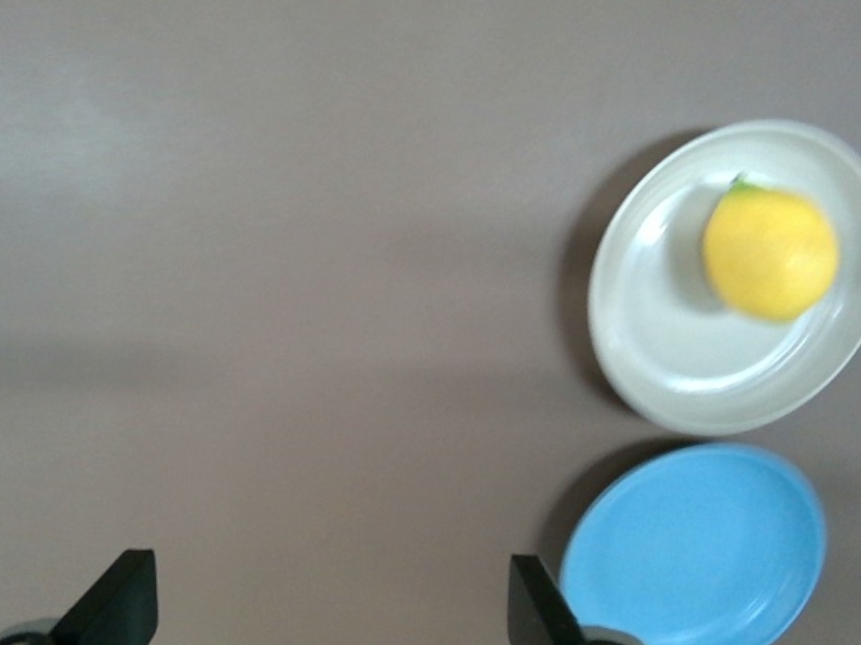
Input: How much space is there between your fingertips and the lemon? (in mm) Format: JSON
Output: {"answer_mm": 317}
Input: Is the blue plate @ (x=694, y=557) sitting left or right of the fingertips? Format: JSON
Output: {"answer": "right"}
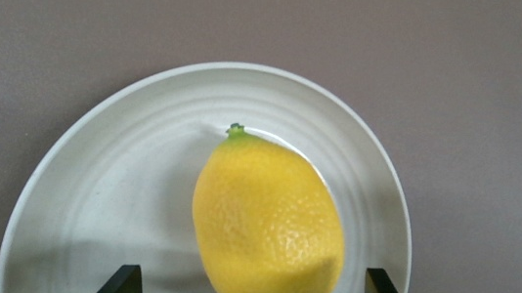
Input: How much space is there between your fingertips and the lemon? (in mm) Format: JSON
Output: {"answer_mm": 43}
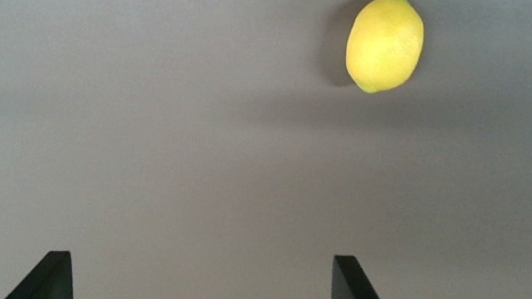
Input: How much space is there between your fingertips and the lemon? (in mm) Format: JSON
Output: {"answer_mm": 279}
